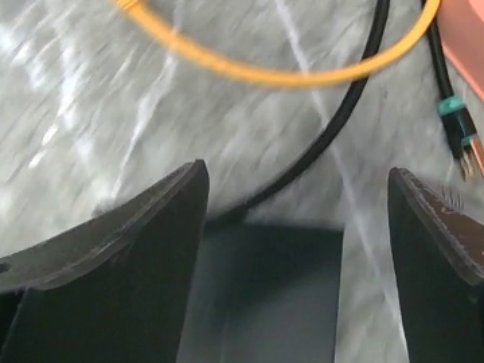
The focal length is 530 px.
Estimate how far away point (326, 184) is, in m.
0.246
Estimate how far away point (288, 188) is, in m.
0.242
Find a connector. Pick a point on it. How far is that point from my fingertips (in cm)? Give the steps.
Where the fingertips would meet: at (295, 179), depth ~ 14.9 cm
Connector: at (467, 147), depth ~ 25.1 cm
Forward = object depth - fingertip depth = 25.1 - 14.9 = 10.2 cm
Right of the fingertips ~ 7.8 cm
Down from the fingertips ~ -0.3 cm
Distance = sqrt(forward**2 + right**2 + down**2) = sqrt(10.2**2 + 7.8**2 + (-0.3)**2) = 12.8 cm
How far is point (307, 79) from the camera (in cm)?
24.4
